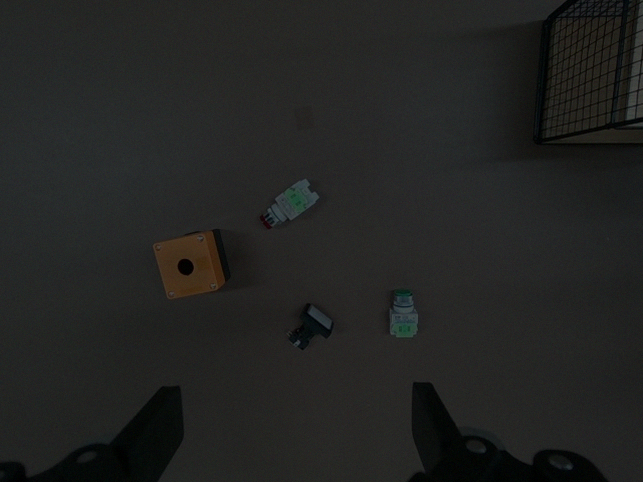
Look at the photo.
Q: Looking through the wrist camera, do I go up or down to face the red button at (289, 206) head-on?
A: up
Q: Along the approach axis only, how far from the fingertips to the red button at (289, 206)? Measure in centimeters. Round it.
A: 37
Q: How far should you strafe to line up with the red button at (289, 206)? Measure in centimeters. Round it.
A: left by 4
